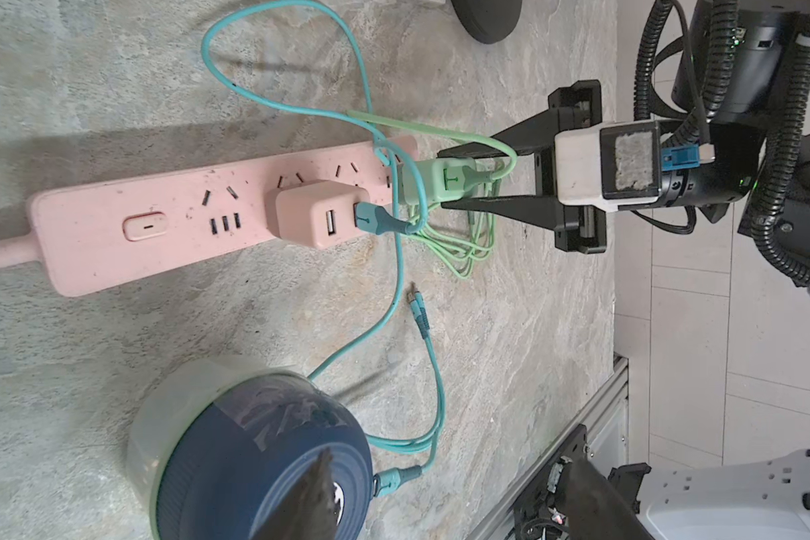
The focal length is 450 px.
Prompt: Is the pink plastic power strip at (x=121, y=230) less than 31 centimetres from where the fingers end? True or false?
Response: True.

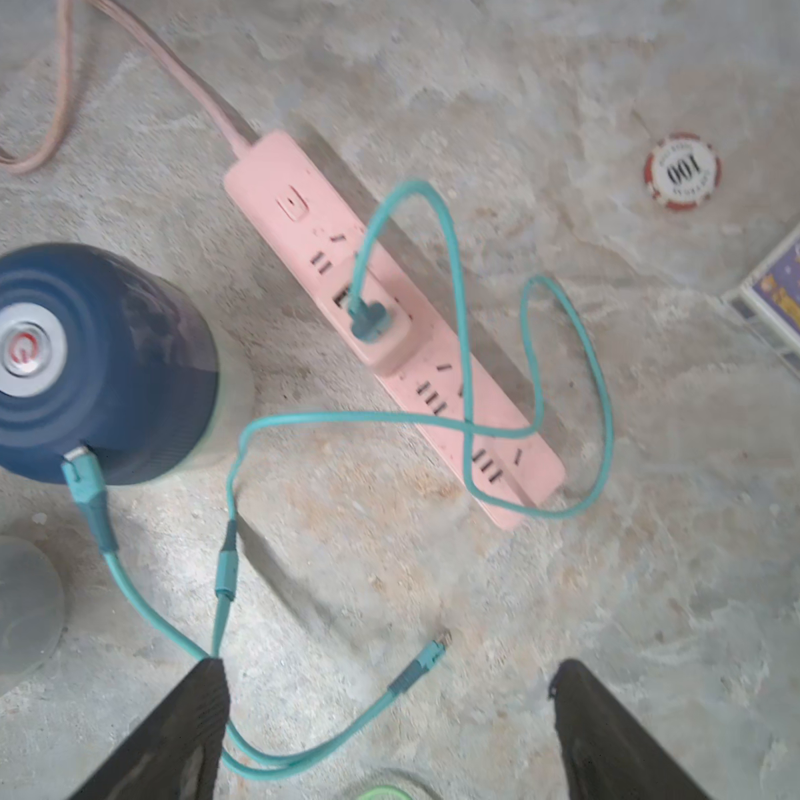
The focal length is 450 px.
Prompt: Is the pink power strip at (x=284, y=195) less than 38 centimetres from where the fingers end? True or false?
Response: True.

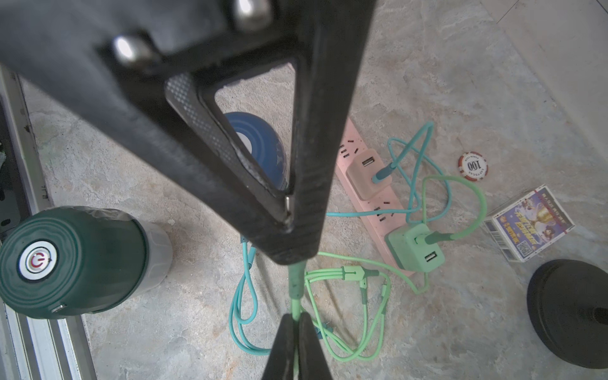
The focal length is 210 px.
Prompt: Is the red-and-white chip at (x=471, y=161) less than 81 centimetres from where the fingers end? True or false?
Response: True.

